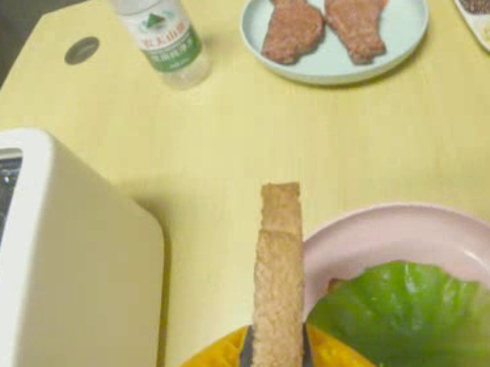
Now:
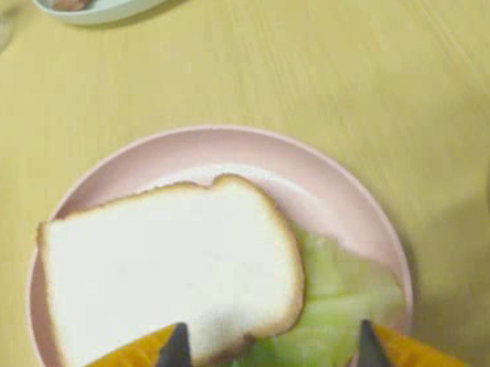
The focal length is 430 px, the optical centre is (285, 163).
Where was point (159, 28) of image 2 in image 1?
[363, 100]
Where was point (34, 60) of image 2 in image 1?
[240, 102]
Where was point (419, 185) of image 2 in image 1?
out of view
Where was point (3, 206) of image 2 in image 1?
[207, 234]
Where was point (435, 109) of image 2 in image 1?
out of view
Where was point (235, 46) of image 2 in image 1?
[433, 131]
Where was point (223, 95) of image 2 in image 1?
[423, 173]
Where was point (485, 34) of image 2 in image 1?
out of view
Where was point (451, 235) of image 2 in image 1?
out of view
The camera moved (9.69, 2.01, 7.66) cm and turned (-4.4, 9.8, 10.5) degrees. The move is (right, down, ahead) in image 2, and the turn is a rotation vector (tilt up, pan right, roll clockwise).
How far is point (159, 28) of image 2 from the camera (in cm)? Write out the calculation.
Same point in image 1: (363, 100)
Lens distortion: too large to triangulate
Estimated depth ≈ 33.4 cm
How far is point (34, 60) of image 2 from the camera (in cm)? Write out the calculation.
Same point in image 1: (240, 102)
Lens distortion: too large to triangulate
Estimated depth ≈ 34.0 cm
